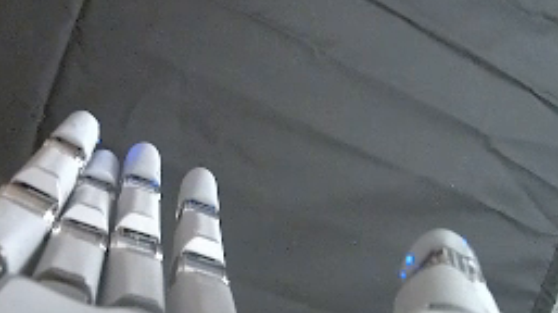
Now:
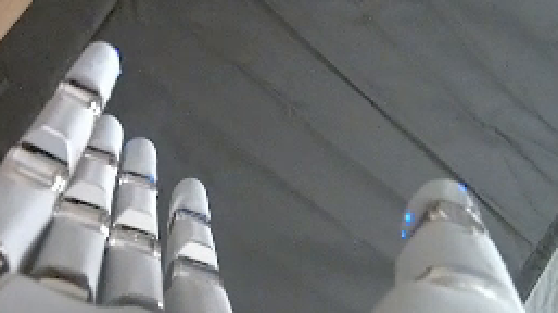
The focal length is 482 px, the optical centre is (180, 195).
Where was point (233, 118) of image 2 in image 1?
[255, 78]
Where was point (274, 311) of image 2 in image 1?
[342, 280]
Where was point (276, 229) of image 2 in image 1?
[327, 190]
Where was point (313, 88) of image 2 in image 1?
[338, 19]
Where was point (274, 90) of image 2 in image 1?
[295, 33]
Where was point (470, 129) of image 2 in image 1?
[517, 21]
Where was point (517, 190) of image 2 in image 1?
out of view
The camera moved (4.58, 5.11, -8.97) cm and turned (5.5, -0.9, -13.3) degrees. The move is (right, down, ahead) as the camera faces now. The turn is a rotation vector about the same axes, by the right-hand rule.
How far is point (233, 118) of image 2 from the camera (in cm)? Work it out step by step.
In image 1: (255, 78)
Lens distortion: small, but non-square pixels can throw off triangulation
Depth: about 68.0 cm
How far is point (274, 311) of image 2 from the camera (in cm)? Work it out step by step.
In image 1: (342, 280)
Lens distortion: small, but non-square pixels can throw off triangulation
Depth: about 69.1 cm
